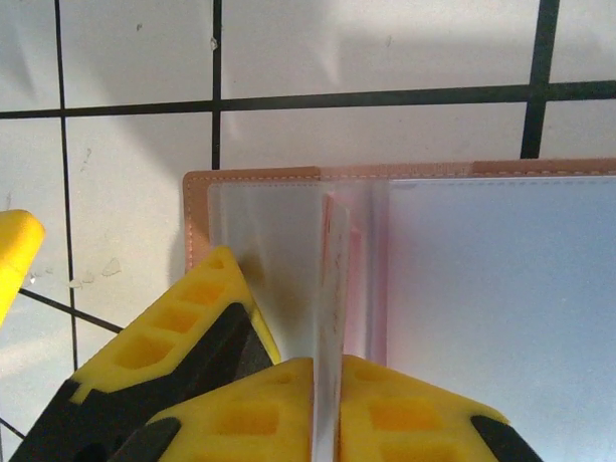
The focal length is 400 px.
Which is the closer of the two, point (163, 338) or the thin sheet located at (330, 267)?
point (163, 338)
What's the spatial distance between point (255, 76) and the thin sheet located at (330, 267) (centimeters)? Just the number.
6.7
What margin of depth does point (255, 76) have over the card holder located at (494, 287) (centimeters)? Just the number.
3.1
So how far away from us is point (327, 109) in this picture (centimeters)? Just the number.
11.8
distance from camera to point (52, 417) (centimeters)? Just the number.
7.5
